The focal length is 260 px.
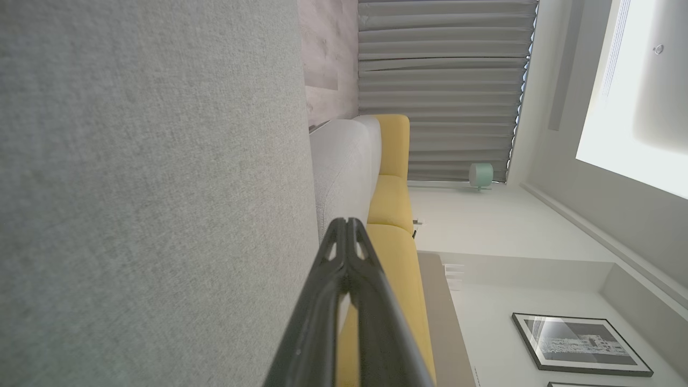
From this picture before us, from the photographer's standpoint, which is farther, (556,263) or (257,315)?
(556,263)

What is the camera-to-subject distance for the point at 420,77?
3195 millimetres

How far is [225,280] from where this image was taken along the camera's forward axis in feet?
0.588

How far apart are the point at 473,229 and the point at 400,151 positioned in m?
1.065

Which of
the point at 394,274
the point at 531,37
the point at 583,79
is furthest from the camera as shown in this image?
the point at 531,37

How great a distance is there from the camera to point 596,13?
2285 millimetres

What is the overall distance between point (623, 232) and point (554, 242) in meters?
0.542

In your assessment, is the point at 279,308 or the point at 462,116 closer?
the point at 279,308

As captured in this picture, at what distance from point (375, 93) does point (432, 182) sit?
139.4cm

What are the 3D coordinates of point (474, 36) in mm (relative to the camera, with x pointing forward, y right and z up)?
(2956, 1506, 1946)

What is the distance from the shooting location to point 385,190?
7.725 ft

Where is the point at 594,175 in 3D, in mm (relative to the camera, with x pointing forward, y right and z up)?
(2299, 2288, 265)

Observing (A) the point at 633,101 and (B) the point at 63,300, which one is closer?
(B) the point at 63,300

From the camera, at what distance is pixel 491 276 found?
1.954m

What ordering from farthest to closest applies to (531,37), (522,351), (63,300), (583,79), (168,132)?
(531,37)
(583,79)
(522,351)
(168,132)
(63,300)

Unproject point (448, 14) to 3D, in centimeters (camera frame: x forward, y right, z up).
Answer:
(292.6, 119.1, 217.5)

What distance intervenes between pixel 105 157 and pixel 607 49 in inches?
136.42

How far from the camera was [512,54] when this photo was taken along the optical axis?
2.955 metres

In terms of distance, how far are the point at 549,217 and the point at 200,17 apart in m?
3.106

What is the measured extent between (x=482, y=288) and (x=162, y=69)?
226.8 cm

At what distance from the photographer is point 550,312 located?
1.714 metres

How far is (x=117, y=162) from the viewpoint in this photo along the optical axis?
0.107 m

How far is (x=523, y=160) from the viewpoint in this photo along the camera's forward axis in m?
3.291
